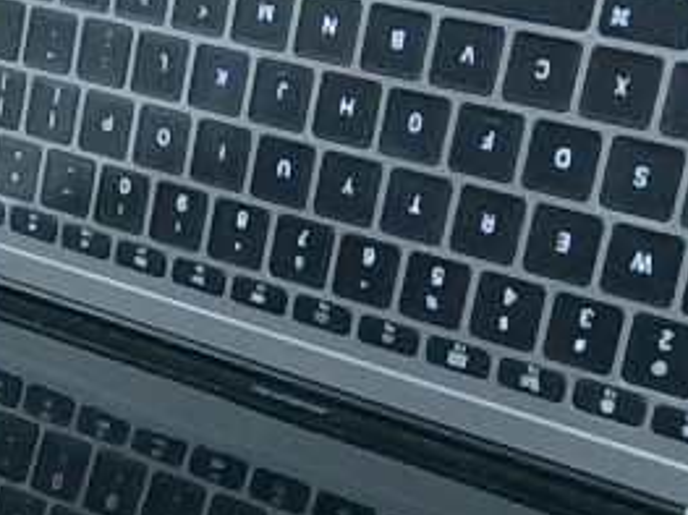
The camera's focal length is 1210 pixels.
Pixel <14, 98> to pixel <686, 403>, how far? I need it in m. Format: JSON Answer: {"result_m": 0.204}
I want to know how far pixel <6, 152> is from the camera. I need it in m. Format: JSON Answer: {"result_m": 0.351}
Report the depth value at pixel <351, 210>. I need it in m. Format: JSON Answer: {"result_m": 0.301}
How far back from the lens is pixel <655, 500>? I need it in m. Format: JSON Answer: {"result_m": 0.269}
i need the depth for pixel <537, 202>
I need it in m. Format: JSON Answer: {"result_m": 0.279}
Compute the norm of the vector from pixel <351, 210> to pixel <160, 343>. I need it in m. Format: JSON Answer: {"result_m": 0.069}
Which is closer: pixel <686, 403>, pixel <14, 98>? Format: JSON Answer: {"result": "pixel <686, 403>"}
